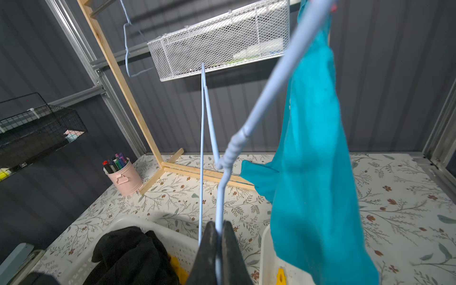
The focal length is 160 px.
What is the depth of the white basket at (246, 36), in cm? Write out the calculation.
Actual size ≈ 38.1 cm
Edge pixels: (151, 54), (289, 24)
Apparent size = sqrt((289 - 151)^2 + (54 - 24)^2) = 141 px
Depth = focal length * actual size / apparent size = 160 * 38.1 / 141 = 43.2 cm
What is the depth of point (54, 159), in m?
0.604
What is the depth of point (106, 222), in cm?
56.4
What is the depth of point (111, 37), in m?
0.628
